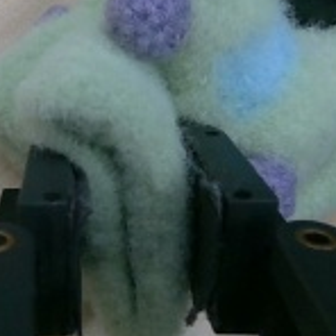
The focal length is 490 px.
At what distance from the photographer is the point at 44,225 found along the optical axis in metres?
0.071

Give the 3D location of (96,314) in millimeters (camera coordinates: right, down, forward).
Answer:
(-15, 29, 100)

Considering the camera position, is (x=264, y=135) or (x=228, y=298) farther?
(x=264, y=135)

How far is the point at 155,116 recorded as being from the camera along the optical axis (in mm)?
84

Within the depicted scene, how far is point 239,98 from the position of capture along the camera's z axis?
0.352ft

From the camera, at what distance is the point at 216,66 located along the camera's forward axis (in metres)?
0.108

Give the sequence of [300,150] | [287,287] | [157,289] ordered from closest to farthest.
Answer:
1. [287,287]
2. [157,289]
3. [300,150]

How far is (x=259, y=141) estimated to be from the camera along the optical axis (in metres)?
0.101

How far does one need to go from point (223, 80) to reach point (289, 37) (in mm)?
20

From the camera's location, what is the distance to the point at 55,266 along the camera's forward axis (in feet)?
0.242

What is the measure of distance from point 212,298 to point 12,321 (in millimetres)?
36

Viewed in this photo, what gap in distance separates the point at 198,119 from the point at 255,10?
33 millimetres

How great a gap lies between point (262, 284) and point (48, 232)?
0.033 metres

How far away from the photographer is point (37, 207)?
0.070m

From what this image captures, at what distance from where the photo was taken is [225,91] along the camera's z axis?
0.342ft

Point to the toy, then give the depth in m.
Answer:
(196,60), 0.107 m

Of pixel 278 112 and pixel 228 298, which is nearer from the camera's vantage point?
pixel 228 298

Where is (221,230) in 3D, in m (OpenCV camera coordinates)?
(0.007, 0.009, 0.075)
